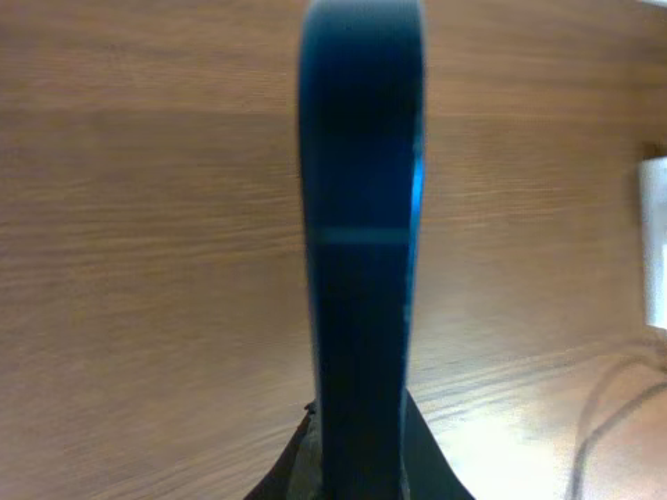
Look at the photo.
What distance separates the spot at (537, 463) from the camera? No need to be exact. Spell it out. Forty-five centimetres
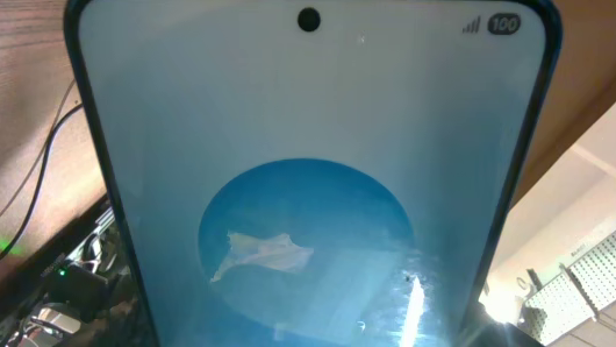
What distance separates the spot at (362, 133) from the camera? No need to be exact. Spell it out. Seven centimetres
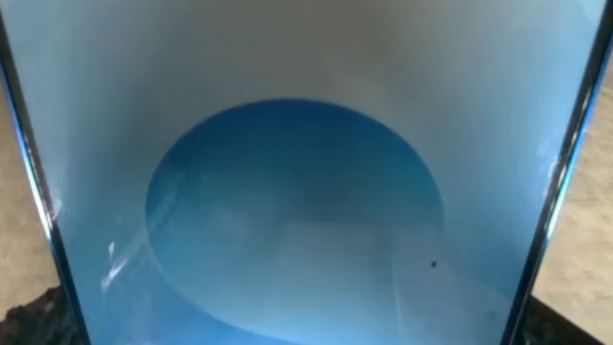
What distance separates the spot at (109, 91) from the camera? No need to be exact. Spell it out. Seven centimetres
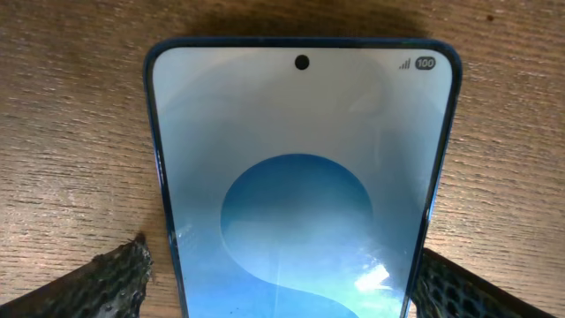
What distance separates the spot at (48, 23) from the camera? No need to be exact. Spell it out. Seven centimetres
